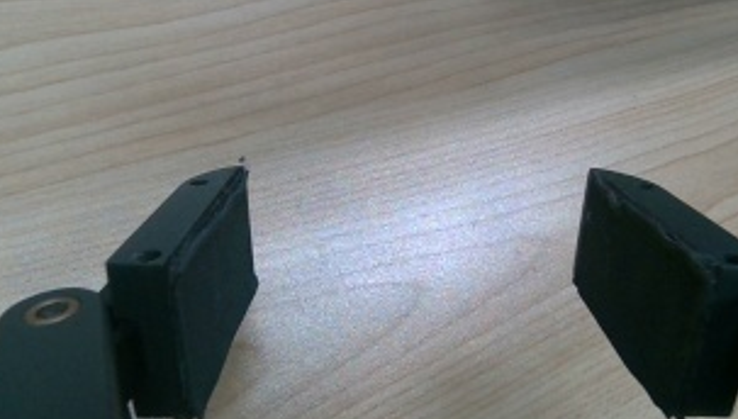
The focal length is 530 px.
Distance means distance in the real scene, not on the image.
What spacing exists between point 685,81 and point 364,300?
149 mm

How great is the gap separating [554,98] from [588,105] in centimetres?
1.2

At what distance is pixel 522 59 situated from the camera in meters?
0.176

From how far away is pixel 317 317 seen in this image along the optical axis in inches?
4.78

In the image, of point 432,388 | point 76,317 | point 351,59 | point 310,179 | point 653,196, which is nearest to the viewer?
point 76,317

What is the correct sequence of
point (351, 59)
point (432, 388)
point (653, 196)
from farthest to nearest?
point (351, 59) → point (432, 388) → point (653, 196)

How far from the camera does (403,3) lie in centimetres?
17.8

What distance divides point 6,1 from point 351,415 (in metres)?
0.143

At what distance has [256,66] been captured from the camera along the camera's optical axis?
0.501 ft

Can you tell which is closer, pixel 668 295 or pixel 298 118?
pixel 668 295

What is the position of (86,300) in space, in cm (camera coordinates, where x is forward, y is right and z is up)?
(7.2, -3.8, -1.2)

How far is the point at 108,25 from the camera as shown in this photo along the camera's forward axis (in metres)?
0.149

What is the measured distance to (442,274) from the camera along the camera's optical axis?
0.132 meters

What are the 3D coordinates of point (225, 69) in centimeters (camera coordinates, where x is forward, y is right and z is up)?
(15.0, -4.0, 3.9)

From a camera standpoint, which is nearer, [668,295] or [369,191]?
[668,295]

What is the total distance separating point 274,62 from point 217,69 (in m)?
0.016

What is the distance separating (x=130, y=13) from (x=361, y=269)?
100 millimetres

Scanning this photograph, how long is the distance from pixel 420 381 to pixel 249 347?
0.127 ft

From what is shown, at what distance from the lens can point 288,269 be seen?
12.6 centimetres

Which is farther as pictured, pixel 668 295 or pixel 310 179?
pixel 310 179

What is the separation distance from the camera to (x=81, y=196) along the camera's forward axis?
0.408 ft

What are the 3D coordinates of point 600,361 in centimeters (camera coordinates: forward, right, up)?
(12.9, 5.8, -3.8)

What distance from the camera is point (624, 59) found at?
0.187 metres
